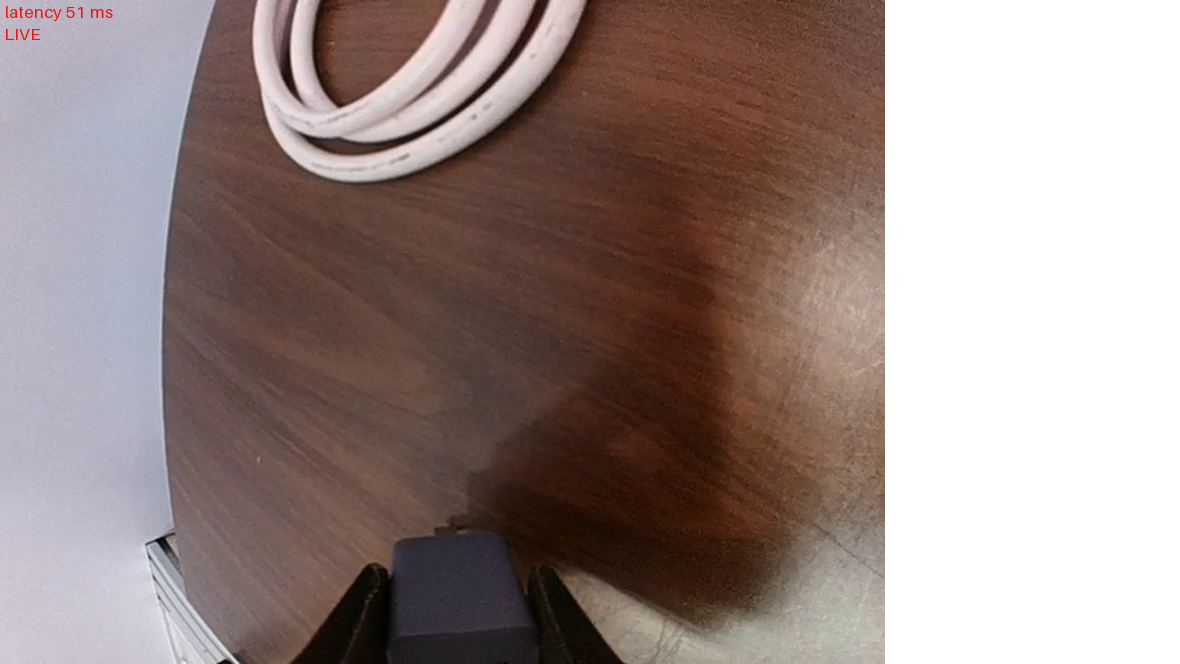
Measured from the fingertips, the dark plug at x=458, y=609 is 0.017 m away.
